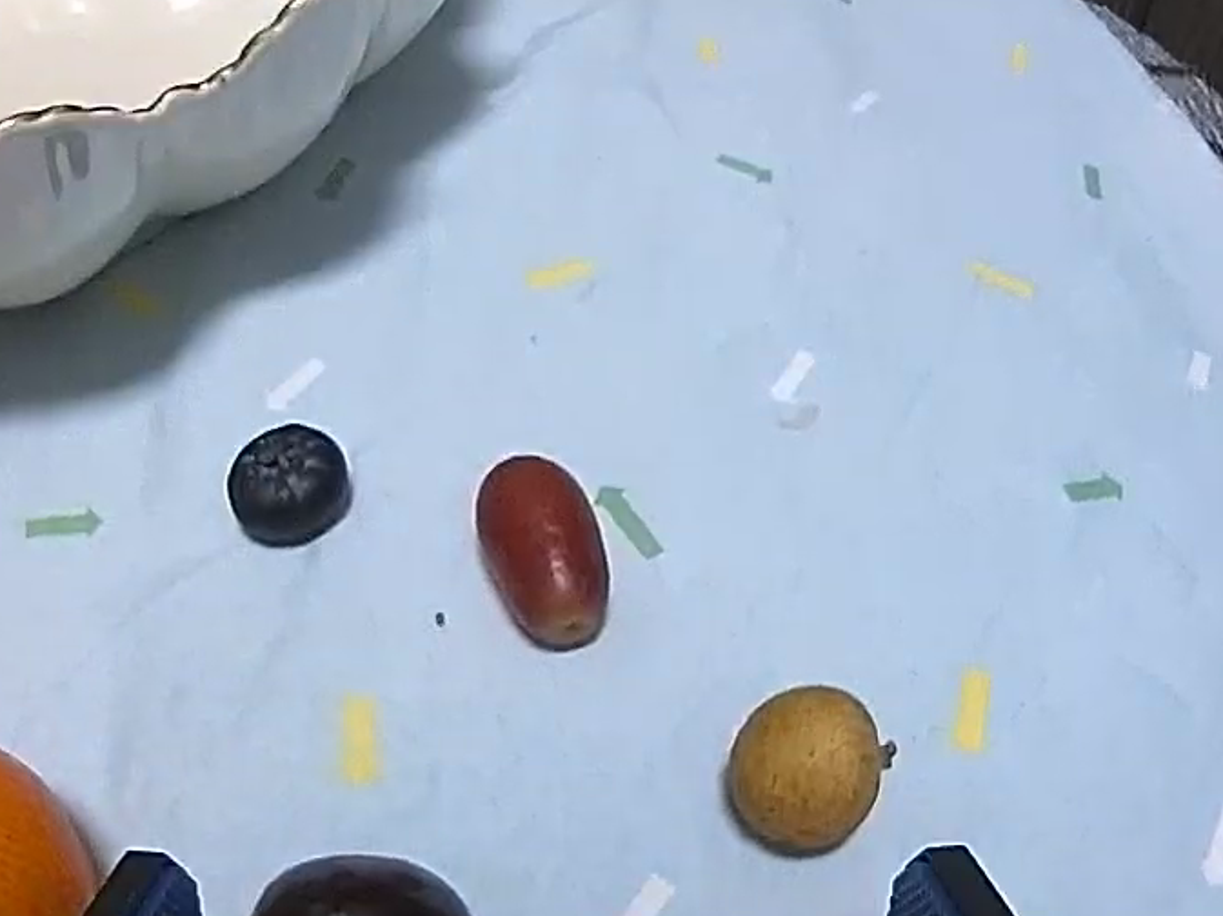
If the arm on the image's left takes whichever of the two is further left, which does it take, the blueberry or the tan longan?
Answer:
The blueberry
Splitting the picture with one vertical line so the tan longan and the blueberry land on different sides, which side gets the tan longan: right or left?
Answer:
Right
